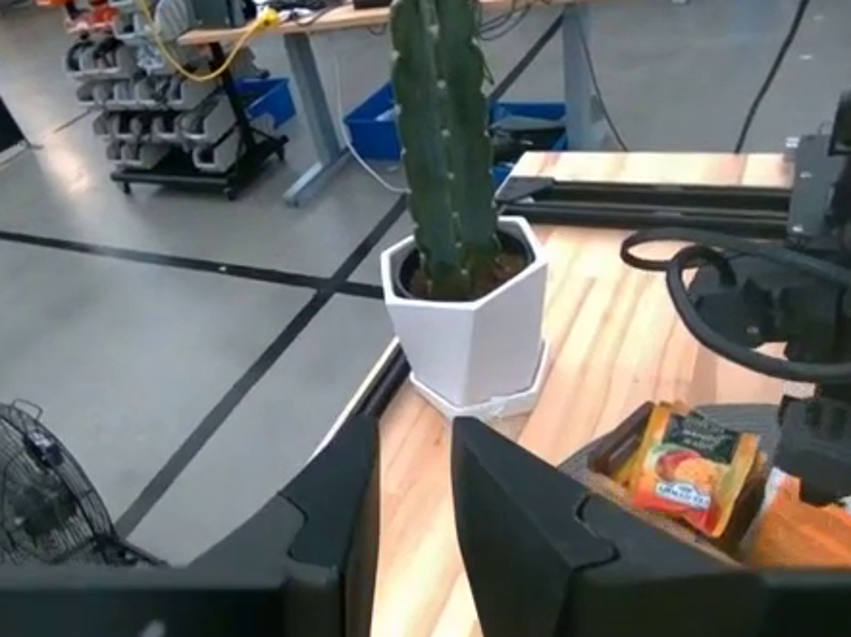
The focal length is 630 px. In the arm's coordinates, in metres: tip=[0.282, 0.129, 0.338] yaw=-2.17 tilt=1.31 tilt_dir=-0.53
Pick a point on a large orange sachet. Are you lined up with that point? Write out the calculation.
Large orange sachet: at (692, 462)
Going straight down, the gripper lands: below the image
Error right in the image ≈ 0.147 m
Error up in the image ≈ 0.207 m
Image right, in the arm's axes = (cos(yaw), sin(yaw)) = (cos(-2.17), sin(-2.17)) = (-0.564, -0.826)
Image up, in the arm's axes = (-sin(yaw), cos(yaw)) = (0.826, -0.564)
Move = error right · image right + error up · image up = 0.147 · (-0.564, -0.826) + 0.207 · (0.826, -0.564) = (0.088, -0.238) m
Target = tip + move = (0.282, 0.129) + (0.088, -0.238) = (0.370, -0.109) m
Length of the move = √(0.088² + (-0.238)²) = 0.254 m
Lined up (within 0.02 m)? 0.254 ≥ 0.02, so no
